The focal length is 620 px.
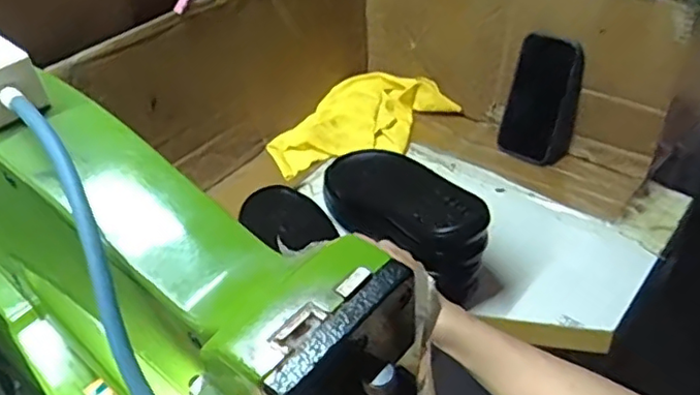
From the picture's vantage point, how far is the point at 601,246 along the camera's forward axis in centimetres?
76.3

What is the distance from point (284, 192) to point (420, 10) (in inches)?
14.68

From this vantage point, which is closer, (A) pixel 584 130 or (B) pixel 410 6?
(A) pixel 584 130

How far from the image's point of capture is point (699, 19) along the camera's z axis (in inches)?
27.38

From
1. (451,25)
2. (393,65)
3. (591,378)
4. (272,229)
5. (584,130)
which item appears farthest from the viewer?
(393,65)

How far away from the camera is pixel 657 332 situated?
1.600 metres

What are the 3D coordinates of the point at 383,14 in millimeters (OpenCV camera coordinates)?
(54, -291, 996)

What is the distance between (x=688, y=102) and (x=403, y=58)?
0.425 m

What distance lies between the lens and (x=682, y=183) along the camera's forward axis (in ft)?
5.188

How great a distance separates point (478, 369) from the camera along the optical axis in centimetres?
50.0

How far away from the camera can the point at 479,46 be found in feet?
3.018

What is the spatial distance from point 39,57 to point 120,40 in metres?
0.096

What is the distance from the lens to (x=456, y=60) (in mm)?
952

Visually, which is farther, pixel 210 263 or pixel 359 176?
pixel 359 176

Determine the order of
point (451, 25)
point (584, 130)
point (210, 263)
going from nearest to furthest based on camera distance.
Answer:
point (210, 263) < point (584, 130) < point (451, 25)

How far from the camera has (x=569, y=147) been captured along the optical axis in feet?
2.820

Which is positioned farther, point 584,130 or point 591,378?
point 584,130

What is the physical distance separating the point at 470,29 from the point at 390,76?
0.162m

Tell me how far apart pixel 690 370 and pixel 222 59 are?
143.8 cm

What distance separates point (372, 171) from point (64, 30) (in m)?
0.388

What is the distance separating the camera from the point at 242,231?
0.295 metres

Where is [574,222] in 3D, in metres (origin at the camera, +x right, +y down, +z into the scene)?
(0.278, 0.031, 0.774)

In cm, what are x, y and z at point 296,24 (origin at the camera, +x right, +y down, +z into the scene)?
(-7.7, -25.2, 90.9)
